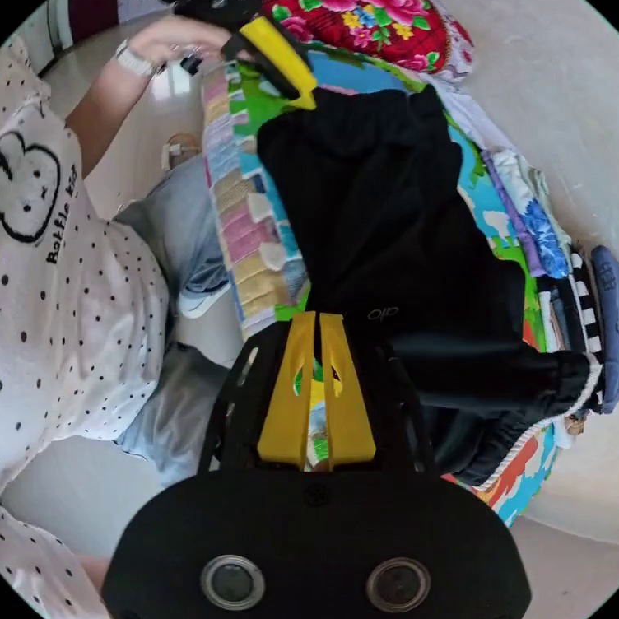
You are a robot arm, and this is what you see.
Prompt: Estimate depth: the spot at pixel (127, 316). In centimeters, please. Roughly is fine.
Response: approx. 31 centimeters

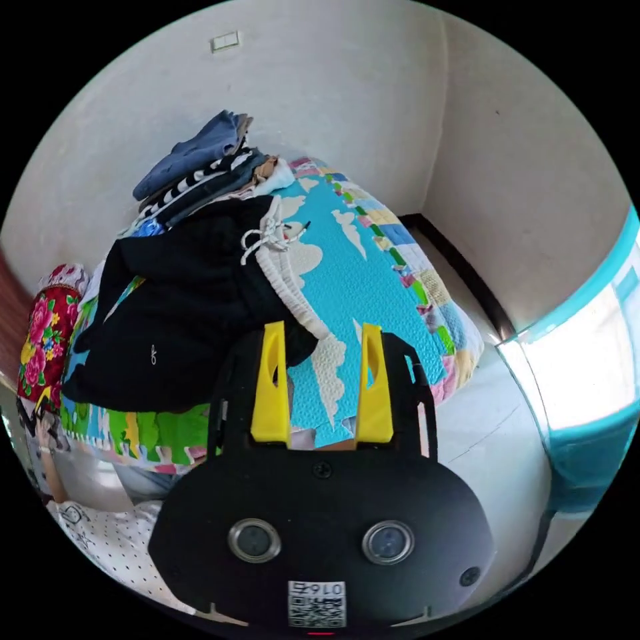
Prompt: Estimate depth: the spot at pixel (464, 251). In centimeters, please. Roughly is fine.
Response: approx. 121 centimeters

